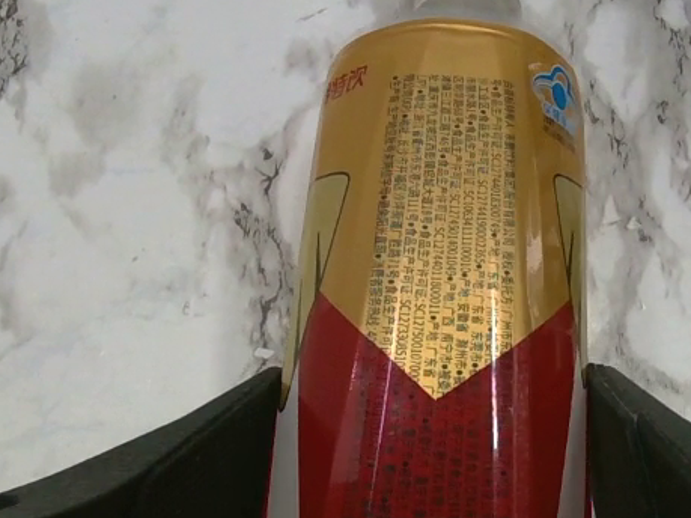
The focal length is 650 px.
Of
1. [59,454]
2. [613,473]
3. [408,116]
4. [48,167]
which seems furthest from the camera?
[48,167]

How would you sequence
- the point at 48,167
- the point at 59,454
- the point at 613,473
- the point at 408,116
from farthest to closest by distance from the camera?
the point at 48,167
the point at 59,454
the point at 408,116
the point at 613,473

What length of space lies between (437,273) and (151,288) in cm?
10.6

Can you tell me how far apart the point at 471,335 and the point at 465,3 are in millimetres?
78

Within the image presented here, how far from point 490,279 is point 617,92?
0.119m

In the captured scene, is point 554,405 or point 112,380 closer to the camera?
point 554,405

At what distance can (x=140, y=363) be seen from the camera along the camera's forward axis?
0.191 m

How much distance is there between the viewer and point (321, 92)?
210 mm

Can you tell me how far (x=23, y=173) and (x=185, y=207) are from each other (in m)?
0.048

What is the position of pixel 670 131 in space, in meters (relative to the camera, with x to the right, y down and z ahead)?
(0.104, -0.041, 0.196)

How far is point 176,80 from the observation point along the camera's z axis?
0.707 feet

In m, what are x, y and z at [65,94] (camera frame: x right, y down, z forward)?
(-0.083, -0.049, 0.217)

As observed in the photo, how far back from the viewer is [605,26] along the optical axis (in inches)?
8.20

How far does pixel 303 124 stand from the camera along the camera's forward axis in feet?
0.681

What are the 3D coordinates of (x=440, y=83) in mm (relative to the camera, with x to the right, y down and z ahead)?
(20, -36, 133)

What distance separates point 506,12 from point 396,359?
0.279 feet

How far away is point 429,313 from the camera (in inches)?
4.59

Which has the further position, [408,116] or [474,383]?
[408,116]

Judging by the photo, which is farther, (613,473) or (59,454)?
(59,454)

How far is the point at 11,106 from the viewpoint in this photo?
218mm

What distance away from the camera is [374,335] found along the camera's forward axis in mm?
117

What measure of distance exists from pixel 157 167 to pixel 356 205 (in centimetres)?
10.0

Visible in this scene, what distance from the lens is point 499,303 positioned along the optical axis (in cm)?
11.6
